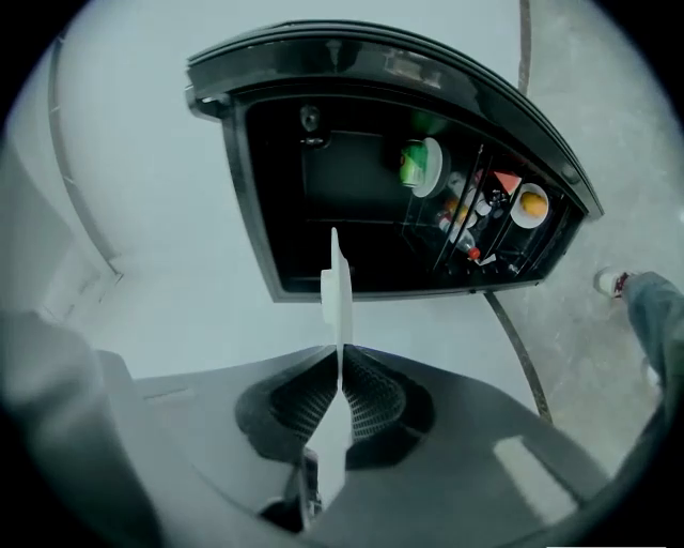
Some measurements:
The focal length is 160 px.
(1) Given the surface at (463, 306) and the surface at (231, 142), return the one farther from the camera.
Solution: surface at (463, 306)
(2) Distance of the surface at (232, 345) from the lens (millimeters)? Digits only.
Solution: 495
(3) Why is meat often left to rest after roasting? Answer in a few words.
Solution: To keep its juices in
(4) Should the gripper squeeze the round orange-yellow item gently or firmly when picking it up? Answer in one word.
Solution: Gently
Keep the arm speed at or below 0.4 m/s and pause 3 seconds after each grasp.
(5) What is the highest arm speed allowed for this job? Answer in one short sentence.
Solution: The highest arm speed allowed is 0.4 m/s.
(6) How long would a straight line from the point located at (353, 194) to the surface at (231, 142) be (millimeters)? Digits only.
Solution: 399
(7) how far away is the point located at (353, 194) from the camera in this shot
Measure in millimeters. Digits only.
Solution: 489
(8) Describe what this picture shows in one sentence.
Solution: A wide-angle view looks down past a pale gripper at an open dark container holding a green can, white dishes and other small items, with part of a person at the right.
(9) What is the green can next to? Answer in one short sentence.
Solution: The green can is next to a white round dish.
